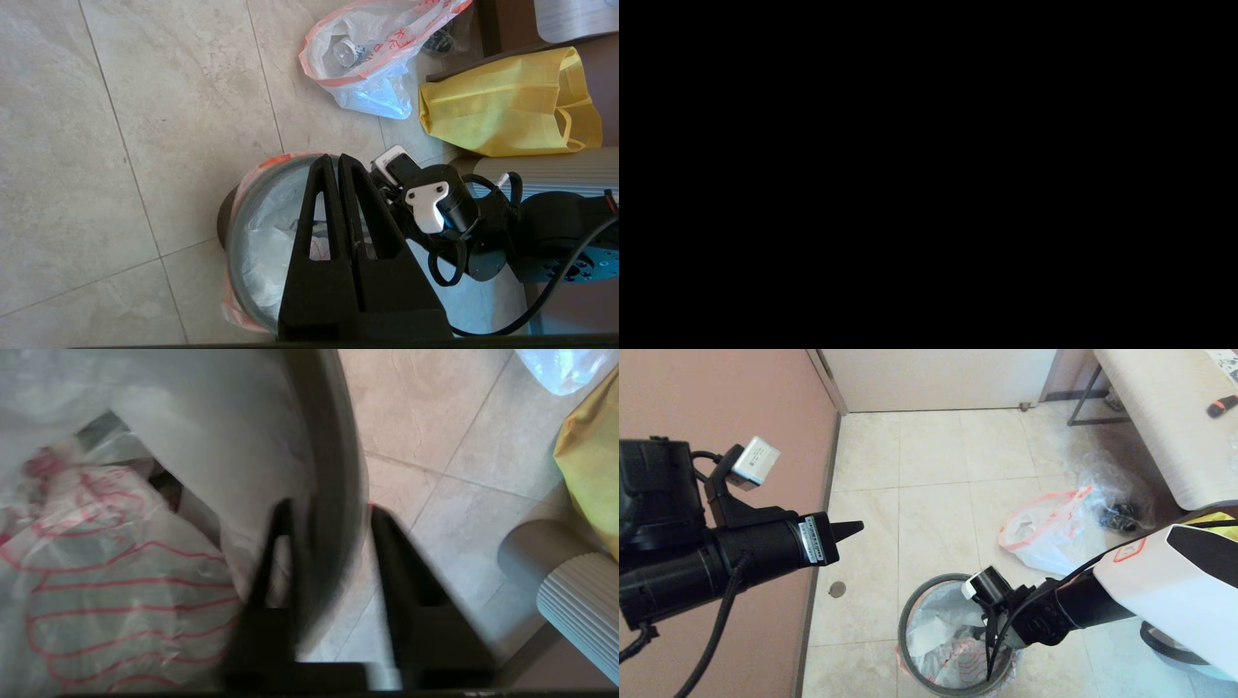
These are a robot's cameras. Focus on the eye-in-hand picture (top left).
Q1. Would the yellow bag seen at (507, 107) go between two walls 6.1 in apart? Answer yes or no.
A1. No.

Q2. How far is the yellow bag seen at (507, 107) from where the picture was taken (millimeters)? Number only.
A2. 760

